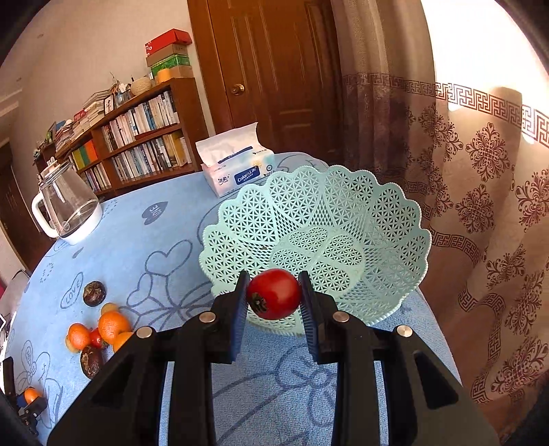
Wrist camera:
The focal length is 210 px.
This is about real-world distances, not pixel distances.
The distance separating the point at (397,313) and the point at (280,188) is roughly 19.9 cm.
Seen from the camera, of the point at (277,259) and the point at (438,308) the further one is the point at (438,308).
The point at (397,313) sits 15.4 cm from the camera.
Looking through the camera, the point at (280,188) is about 27.0 cm away.
Along the optical axis, the point at (344,279) is offset behind the point at (248,346) by 3.4 cm.
The range from the camera to the point at (416,328) is 13.5 cm.
